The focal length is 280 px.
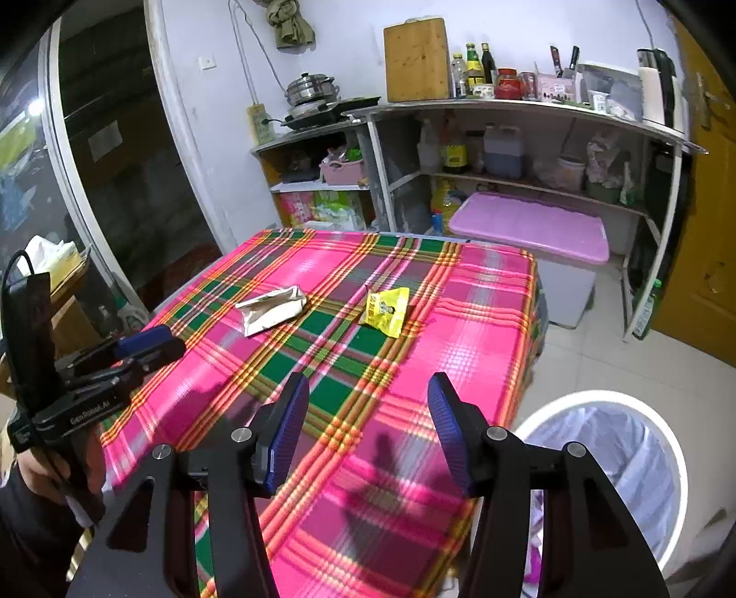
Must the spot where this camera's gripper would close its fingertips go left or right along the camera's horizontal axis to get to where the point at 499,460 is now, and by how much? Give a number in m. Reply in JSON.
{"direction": "right", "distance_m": 0.035}

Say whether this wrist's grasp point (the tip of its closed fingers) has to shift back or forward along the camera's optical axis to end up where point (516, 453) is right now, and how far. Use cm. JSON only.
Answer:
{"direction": "back", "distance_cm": 6.5}

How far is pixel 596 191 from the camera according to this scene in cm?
70.4

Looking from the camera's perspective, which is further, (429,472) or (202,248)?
(202,248)

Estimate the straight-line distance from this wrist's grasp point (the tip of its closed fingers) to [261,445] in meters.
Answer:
0.065

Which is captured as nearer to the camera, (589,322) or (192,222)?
(589,322)

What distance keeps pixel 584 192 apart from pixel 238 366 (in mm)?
1184

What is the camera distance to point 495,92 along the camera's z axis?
29.26 inches

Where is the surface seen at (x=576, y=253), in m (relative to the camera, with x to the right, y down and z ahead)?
(0.590, -0.155, 0.624)

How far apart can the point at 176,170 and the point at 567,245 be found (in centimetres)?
322.3

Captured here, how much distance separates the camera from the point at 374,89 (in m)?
1.130

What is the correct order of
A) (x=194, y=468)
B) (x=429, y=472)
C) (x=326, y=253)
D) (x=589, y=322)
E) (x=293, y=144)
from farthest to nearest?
1. (x=293, y=144)
2. (x=589, y=322)
3. (x=326, y=253)
4. (x=429, y=472)
5. (x=194, y=468)

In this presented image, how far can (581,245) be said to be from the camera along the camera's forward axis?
0.644 metres

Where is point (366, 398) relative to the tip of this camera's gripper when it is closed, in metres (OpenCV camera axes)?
(-0.001, 0.044, 0.118)

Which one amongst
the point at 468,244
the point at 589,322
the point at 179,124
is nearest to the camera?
the point at 468,244

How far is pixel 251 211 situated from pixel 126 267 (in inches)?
72.83

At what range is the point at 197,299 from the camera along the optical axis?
1.524 feet

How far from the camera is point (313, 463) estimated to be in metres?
0.207

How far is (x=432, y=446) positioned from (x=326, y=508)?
0.096 metres

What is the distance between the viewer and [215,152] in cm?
110.2

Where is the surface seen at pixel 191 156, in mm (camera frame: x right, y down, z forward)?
(-860, -751, 1044)

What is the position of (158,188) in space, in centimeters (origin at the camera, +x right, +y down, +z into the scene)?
(-209.8, -121.1, 208.7)

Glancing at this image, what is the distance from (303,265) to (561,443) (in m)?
0.453

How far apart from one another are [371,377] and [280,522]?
158mm

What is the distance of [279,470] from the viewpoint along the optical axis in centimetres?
7.1

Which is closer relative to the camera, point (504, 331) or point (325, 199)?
point (504, 331)

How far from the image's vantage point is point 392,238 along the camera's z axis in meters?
0.455
